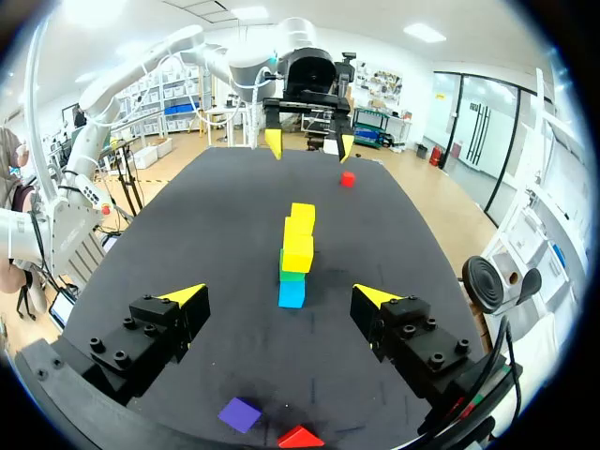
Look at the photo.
(1) Looking at this photo, what's the depth of point column 364, row 111 (metres)?
Solution: roughly 3.38 metres
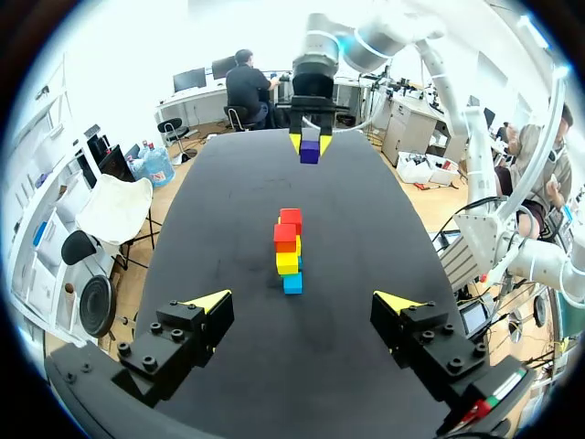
(2) Looking at this photo, what's the depth of point column 342, row 318 (metres)?
Solution: roughly 0.30 metres
